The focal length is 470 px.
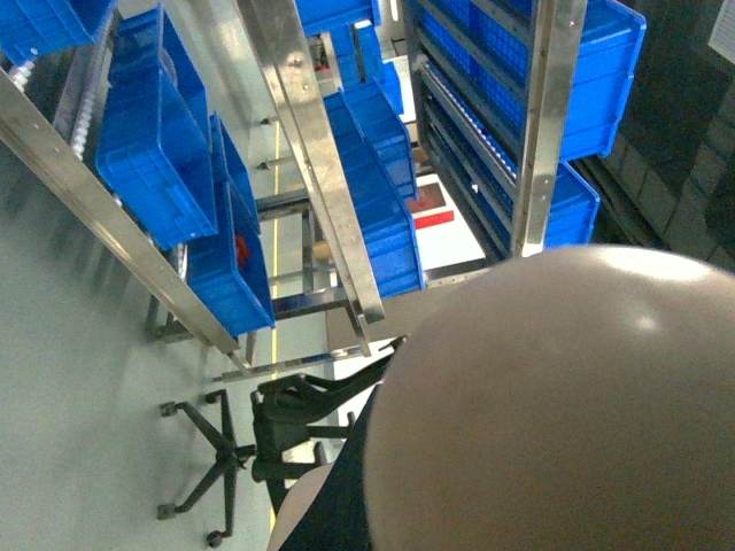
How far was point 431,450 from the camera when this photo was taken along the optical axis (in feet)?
0.247

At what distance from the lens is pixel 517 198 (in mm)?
1314

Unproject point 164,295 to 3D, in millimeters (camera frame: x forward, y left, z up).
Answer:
(1365, 641, -33)

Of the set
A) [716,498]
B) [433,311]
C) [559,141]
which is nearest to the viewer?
[716,498]

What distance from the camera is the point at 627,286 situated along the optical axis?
0.076 meters

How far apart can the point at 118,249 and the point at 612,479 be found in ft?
4.409

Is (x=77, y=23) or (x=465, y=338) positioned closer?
(x=465, y=338)

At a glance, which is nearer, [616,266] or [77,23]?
[616,266]

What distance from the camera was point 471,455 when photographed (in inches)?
2.86

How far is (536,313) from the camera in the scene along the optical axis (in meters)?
0.077

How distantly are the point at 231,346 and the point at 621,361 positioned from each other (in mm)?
1729

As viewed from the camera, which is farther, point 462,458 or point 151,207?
point 151,207

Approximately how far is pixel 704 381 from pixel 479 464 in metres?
0.035

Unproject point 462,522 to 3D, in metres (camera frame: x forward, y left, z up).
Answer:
(0.070, -0.013, -0.037)

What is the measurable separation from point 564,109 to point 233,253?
3.438 ft

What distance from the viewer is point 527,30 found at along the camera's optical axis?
95.3cm

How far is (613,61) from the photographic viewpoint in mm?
1020

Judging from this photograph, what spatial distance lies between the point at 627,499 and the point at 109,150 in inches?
48.00

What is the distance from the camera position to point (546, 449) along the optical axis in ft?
0.226

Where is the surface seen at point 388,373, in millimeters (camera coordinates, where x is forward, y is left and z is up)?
(94, -2, -18)

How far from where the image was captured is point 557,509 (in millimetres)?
66

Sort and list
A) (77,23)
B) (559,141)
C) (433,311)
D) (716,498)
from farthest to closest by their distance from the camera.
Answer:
(559,141)
(77,23)
(433,311)
(716,498)

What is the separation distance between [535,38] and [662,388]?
1018 millimetres
